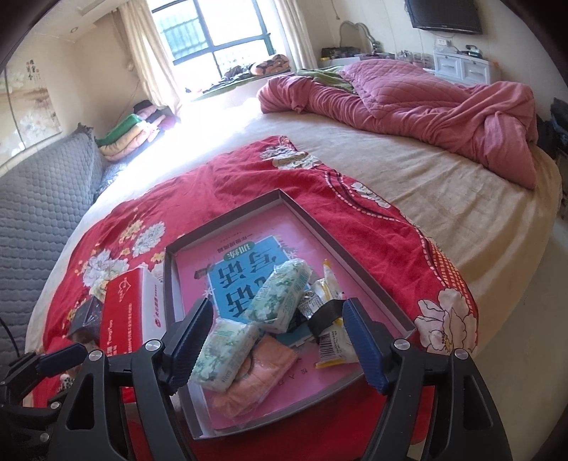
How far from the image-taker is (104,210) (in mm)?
749

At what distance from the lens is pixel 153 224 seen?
49.4 cm

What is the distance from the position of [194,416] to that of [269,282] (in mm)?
165

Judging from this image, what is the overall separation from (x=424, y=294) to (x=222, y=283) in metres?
0.26

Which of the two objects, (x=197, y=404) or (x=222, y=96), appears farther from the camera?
(x=222, y=96)

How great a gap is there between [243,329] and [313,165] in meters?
0.39

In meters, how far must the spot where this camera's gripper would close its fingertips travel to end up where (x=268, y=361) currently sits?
0.10

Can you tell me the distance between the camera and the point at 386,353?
0.07 meters

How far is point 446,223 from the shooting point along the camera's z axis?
10.14 inches

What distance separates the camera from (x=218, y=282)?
0.30 metres

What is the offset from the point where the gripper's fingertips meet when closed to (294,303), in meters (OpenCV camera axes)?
(0.013, 0.023, 0.080)

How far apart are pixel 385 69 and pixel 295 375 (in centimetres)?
102.8

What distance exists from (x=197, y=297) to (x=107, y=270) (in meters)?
0.34

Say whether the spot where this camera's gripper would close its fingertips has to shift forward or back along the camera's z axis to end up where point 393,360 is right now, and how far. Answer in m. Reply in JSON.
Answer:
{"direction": "back", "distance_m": 0.063}

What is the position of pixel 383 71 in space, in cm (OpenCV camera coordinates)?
(42.1, -70.0, 61.1)

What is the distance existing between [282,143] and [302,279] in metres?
0.51

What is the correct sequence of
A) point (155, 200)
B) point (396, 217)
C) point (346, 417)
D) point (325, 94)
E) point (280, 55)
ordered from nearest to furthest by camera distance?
point (346, 417)
point (396, 217)
point (155, 200)
point (325, 94)
point (280, 55)

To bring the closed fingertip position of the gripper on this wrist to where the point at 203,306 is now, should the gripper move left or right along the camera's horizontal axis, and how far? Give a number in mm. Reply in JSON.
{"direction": "left", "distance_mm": 41}

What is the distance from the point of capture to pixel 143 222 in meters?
0.52

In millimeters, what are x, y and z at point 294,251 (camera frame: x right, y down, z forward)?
(21, 11, 300)

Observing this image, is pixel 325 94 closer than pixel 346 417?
No

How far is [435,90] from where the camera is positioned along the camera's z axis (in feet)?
1.38

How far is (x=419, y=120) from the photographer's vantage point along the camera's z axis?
1.330 ft

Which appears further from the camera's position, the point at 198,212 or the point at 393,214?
the point at 198,212

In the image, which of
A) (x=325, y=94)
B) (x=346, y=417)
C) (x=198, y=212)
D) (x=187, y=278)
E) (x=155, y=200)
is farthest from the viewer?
(x=325, y=94)

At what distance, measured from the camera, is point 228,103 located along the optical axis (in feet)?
7.83

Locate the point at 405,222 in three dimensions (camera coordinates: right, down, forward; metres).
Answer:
(0.176, -0.029, 0.271)
